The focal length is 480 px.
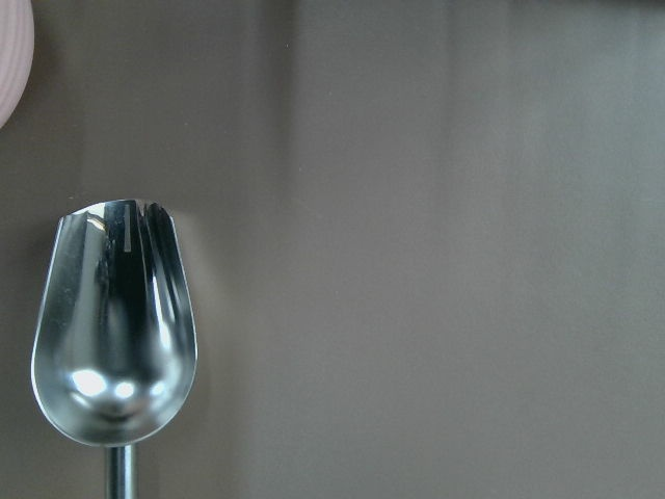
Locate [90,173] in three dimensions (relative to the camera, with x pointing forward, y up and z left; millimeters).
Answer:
(310, 48, 157)

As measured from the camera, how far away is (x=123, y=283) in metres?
0.29

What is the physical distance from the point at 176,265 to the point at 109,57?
14.0cm

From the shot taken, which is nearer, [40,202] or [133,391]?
[133,391]

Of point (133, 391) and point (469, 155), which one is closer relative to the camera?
point (133, 391)

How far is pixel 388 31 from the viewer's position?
309 millimetres

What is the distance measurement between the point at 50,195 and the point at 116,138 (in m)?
0.06

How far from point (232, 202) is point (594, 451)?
0.30 m

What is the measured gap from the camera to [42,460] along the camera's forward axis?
0.32 meters

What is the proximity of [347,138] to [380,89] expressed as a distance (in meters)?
0.04

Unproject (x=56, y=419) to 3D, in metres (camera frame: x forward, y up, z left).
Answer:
(0.274, -0.098, 0.159)

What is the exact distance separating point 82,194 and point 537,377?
325 mm

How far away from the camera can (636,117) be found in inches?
12.43

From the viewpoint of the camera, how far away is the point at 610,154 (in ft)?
1.04

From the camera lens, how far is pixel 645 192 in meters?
0.32

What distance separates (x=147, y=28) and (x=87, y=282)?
16.3 centimetres

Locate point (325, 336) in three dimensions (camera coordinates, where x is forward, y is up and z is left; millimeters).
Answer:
(320, -59, 5)

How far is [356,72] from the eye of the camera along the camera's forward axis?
12.20 inches

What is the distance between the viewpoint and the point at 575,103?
31.4 cm

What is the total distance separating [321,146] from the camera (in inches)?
12.29
